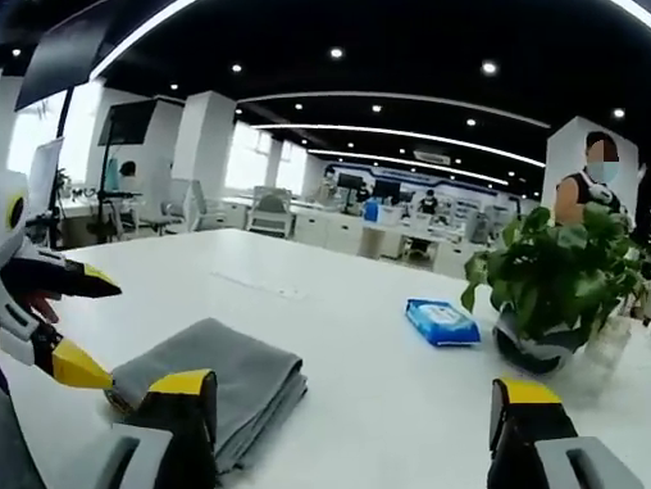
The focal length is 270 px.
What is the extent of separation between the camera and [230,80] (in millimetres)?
3549

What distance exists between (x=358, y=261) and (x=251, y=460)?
94.3 cm

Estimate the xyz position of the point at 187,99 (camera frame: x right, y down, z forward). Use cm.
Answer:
(-236.9, -243.2, 366.7)

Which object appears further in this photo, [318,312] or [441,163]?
[441,163]

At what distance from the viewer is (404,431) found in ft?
0.775

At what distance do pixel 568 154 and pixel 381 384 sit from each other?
3796 millimetres

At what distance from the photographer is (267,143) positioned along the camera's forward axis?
18.778 ft

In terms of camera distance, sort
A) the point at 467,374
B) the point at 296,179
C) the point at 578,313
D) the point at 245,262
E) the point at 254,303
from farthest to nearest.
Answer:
the point at 296,179 > the point at 245,262 > the point at 254,303 > the point at 467,374 > the point at 578,313

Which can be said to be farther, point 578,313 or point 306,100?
point 306,100

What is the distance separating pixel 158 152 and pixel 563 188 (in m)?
5.187

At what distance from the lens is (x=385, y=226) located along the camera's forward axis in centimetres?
313.2

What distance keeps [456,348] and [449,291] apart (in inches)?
16.17

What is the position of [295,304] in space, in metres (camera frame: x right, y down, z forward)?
(-0.065, 0.129, 0.568)

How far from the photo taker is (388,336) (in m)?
0.471

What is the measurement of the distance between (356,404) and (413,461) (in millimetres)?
103

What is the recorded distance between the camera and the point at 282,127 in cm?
538.6

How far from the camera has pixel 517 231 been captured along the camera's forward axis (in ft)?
1.471

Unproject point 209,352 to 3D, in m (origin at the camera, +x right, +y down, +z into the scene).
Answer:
(-0.137, 0.122, 0.276)

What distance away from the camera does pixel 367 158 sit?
5.620m

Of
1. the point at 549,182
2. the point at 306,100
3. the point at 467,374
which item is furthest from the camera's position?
the point at 306,100

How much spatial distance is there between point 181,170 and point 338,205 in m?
3.335

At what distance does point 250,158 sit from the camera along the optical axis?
5535 millimetres

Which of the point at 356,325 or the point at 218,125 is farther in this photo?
the point at 218,125
